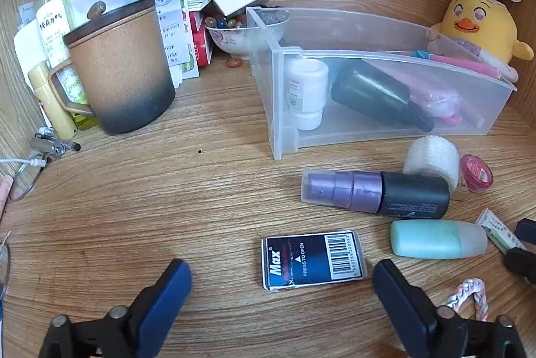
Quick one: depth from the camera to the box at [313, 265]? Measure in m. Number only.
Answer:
0.113
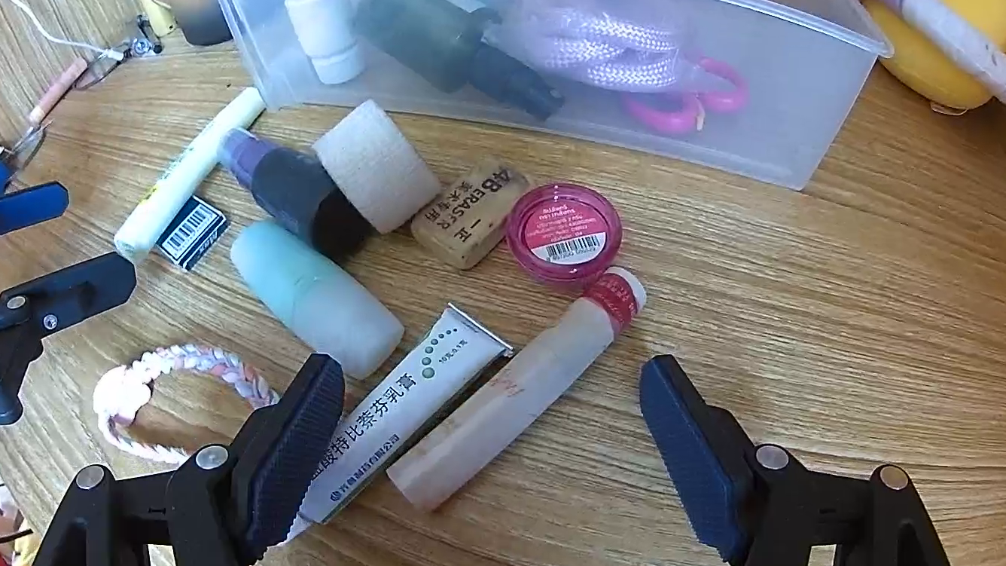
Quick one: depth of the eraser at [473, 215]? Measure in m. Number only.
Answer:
0.146
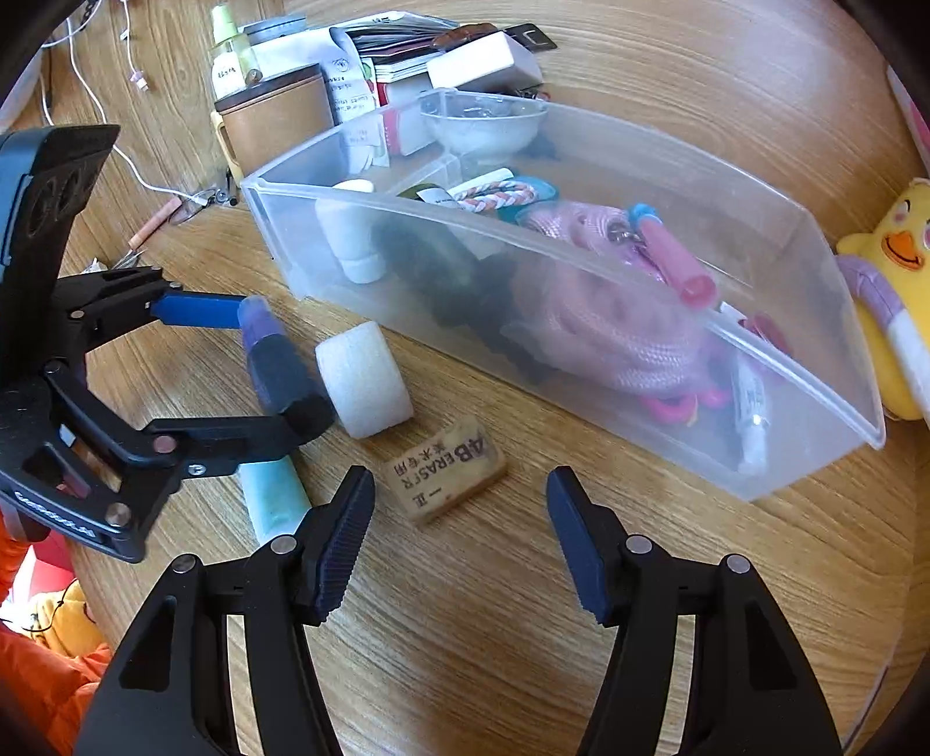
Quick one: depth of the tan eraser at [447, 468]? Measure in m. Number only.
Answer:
0.119
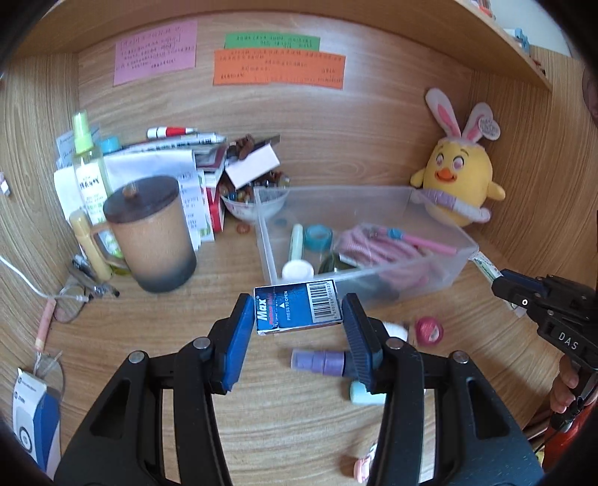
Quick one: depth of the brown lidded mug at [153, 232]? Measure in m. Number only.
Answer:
0.187
